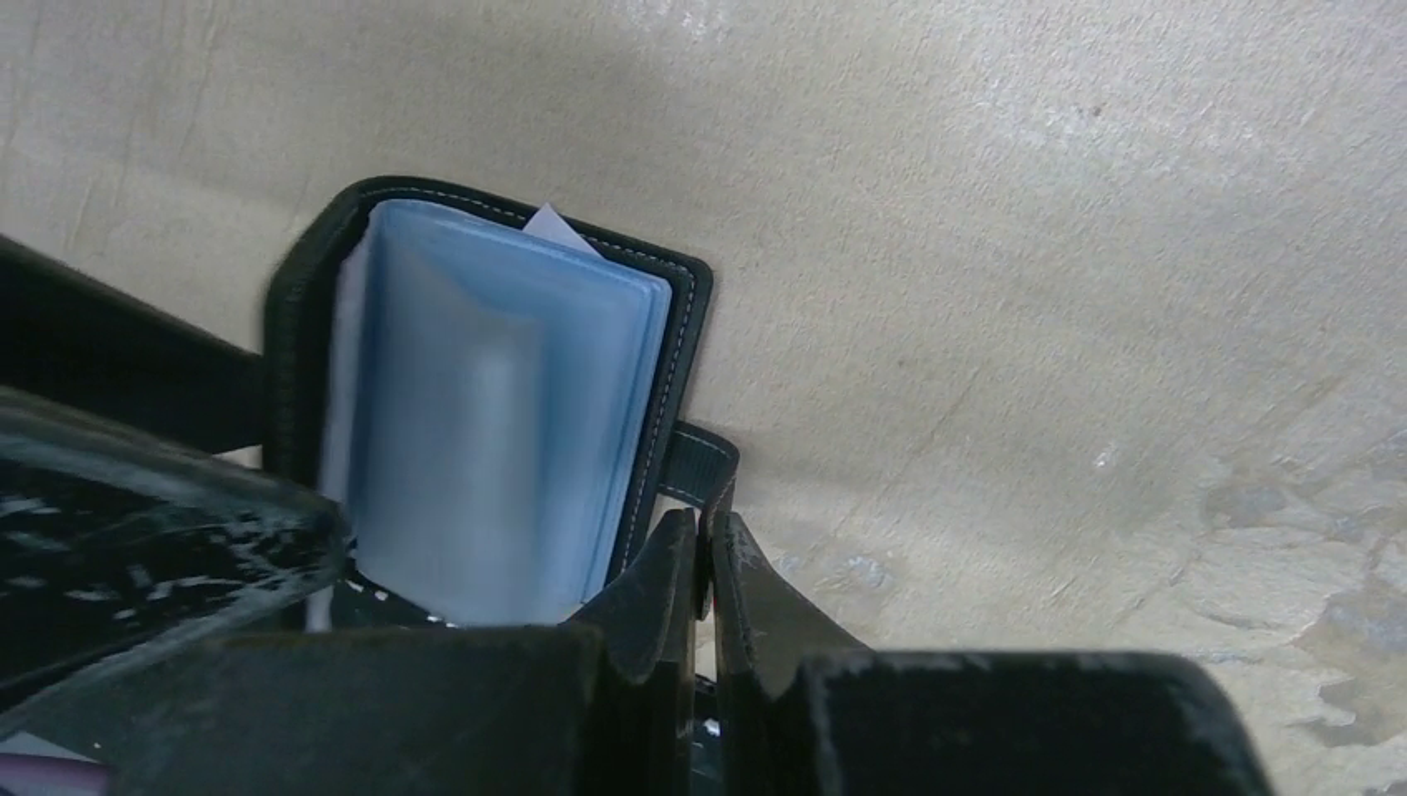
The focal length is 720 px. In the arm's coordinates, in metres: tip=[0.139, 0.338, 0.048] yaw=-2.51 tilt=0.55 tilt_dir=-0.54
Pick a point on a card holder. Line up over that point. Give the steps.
Card holder: at (490, 319)
Spot straight below the gripper: (741, 471)
Error right in the image ~ -0.057 m
Error up in the image ~ 0.038 m
Image right, in the arm's axes = (cos(yaw), sin(yaw)) = (cos(-2.51), sin(-2.51)) = (-0.807, -0.590)
Image up, in the arm's axes = (-sin(yaw), cos(yaw)) = (0.590, -0.807)
Move = error right * image right + error up * image up = -0.057 * (-0.807, -0.590) + 0.038 * (0.590, -0.807) = (0.068, 0.003) m
Target = tip + move = (0.139, 0.338) + (0.068, 0.003) = (0.207, 0.341) m
Length of the move = sqrt(0.068**2 + 0.003**2) = 0.068 m
Lined up already (within 0.02 m)? 0.068 >= 0.02, so no
